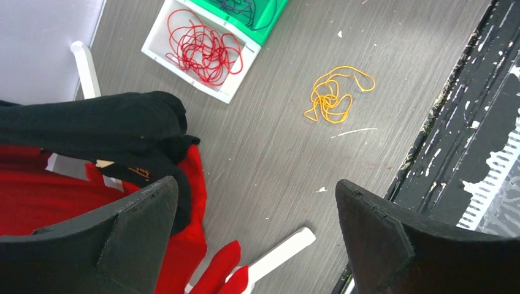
In this image, the black garment seen at x=123, y=128 sits on the gripper's left.
The z-distance from the camera to the black garment seen at x=123, y=128 is 10 inches.
